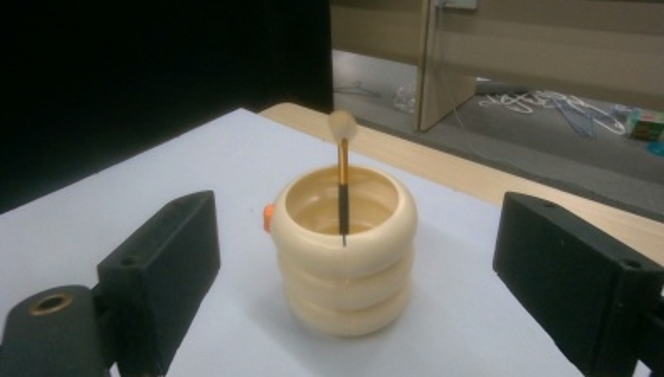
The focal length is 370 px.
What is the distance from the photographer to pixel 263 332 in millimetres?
286

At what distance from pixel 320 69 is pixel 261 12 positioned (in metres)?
0.393

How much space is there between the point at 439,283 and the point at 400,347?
7.0cm

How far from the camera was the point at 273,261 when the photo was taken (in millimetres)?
345

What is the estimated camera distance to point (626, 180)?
59.92 inches

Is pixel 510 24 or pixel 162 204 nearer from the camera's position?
pixel 162 204

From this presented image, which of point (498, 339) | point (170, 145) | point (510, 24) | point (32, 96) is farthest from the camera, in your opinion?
point (510, 24)

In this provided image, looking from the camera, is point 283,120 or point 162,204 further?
point 283,120

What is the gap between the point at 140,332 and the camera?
0.213 feet

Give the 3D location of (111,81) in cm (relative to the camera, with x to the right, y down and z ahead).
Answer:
(-44.1, -21.4, 71.3)

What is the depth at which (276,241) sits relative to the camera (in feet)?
0.808

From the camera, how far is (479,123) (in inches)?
77.88

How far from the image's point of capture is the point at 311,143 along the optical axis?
51.9 cm

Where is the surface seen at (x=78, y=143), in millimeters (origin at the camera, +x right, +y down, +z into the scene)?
(-493, -87, 691)

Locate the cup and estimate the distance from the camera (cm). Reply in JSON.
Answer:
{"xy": [345, 254], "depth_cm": 22.1}

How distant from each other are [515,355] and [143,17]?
84.5 cm

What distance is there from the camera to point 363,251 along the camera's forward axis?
0.730ft
